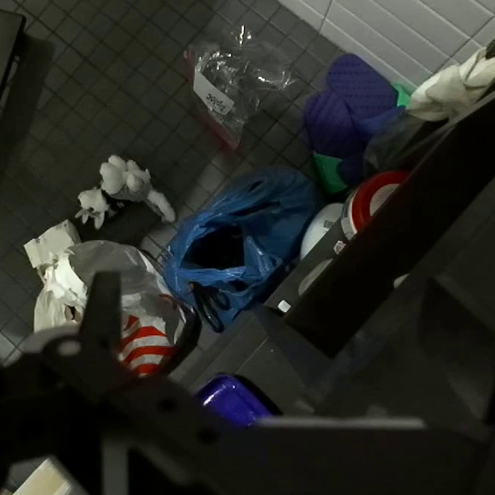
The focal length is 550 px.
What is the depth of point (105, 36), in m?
1.216
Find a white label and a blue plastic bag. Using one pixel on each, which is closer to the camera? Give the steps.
White label: at (212, 96), depth ≈ 109.8 cm
Blue plastic bag: at (235, 242), depth ≈ 98.9 cm
Depths: 98.9 < 109.8
Closer: blue plastic bag
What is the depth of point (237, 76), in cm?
109.1
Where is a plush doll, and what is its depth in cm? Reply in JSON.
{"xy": [126, 179], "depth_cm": 110.9}
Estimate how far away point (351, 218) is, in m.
0.667
